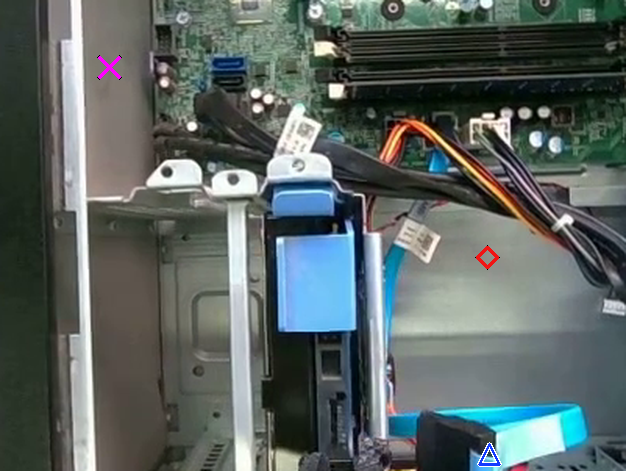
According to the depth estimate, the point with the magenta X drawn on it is 24.0 centimetres from the camera.
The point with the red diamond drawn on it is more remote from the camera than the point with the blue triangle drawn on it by 16.7 centimetres.
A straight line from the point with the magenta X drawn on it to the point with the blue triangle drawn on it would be 19.2 centimetres long.
